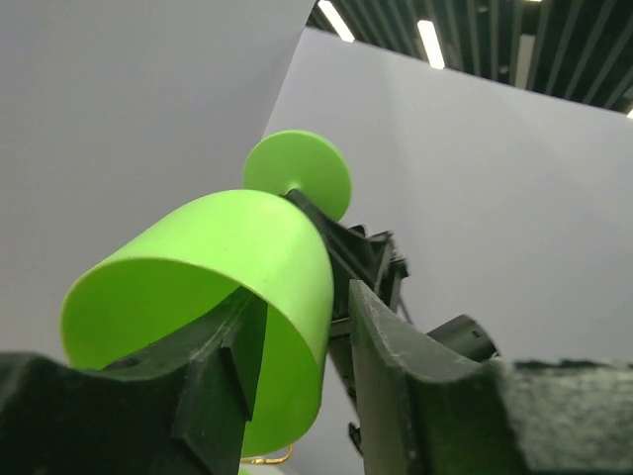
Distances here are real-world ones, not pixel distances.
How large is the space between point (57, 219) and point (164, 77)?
11.81 inches

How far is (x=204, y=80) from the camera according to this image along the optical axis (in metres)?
0.748

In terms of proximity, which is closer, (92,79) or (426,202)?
(92,79)

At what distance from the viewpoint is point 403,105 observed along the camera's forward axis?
86.0 centimetres

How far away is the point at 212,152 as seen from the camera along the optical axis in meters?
0.848

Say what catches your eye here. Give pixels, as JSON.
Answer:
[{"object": "bowl", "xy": [227, 247]}]

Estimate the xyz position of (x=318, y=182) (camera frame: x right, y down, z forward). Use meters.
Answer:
(-0.001, -0.040, 0.267)

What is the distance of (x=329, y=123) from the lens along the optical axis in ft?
2.992

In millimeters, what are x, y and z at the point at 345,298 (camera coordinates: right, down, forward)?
(15, 33, 226)

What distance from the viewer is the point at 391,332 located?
9.0 centimetres

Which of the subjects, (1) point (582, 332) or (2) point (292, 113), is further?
(2) point (292, 113)

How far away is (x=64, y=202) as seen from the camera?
2.039 feet

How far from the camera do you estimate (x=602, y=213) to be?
2.395 feet

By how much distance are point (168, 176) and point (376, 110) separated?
47.4 centimetres

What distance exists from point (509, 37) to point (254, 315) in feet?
10.672

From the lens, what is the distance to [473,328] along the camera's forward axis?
0.971 feet

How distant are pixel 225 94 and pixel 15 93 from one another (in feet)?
1.241

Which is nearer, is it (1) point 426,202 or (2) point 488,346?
(2) point 488,346
